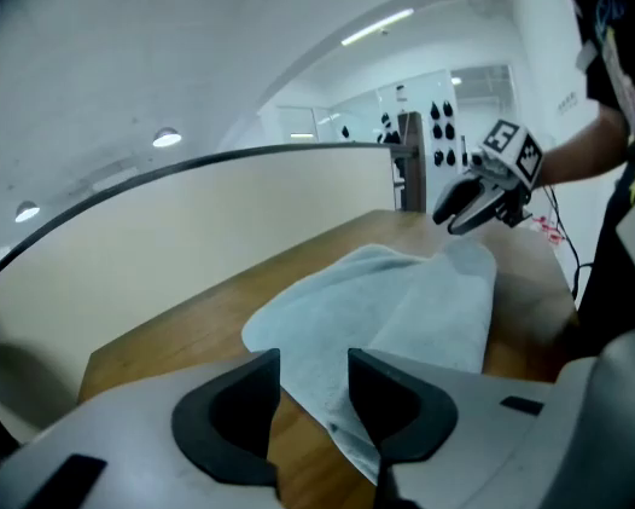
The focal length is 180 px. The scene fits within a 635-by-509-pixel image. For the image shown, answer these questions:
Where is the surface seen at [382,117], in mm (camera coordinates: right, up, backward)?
(1141, 2432, -2731)

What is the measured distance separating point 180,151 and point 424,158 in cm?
515.7

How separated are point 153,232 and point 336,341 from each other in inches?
14.71

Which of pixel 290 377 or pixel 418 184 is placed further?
pixel 418 184

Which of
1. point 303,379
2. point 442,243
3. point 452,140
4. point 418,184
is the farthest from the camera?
point 452,140

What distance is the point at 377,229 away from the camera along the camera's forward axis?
1.698ft

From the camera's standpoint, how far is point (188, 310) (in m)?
0.303

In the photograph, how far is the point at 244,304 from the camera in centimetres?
30.1

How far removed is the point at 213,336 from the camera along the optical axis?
0.772 feet

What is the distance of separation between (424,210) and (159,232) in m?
1.581

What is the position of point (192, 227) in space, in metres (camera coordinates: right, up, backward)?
(-0.254, 0.057, -0.327)

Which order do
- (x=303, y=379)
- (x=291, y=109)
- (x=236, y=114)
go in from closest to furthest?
1. (x=303, y=379)
2. (x=236, y=114)
3. (x=291, y=109)

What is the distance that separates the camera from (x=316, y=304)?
265mm

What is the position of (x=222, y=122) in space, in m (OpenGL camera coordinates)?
(-1.769, 2.509, -2.802)

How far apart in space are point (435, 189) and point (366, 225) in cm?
282.9

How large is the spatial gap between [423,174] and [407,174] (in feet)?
0.700

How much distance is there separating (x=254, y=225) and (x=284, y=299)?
0.218 meters

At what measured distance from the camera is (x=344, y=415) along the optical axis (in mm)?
123

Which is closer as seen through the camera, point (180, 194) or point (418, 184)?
point (180, 194)

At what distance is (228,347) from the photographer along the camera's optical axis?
21.4cm

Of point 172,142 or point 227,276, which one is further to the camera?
point 172,142

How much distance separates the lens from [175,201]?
296 mm

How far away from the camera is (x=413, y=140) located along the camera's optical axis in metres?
1.088
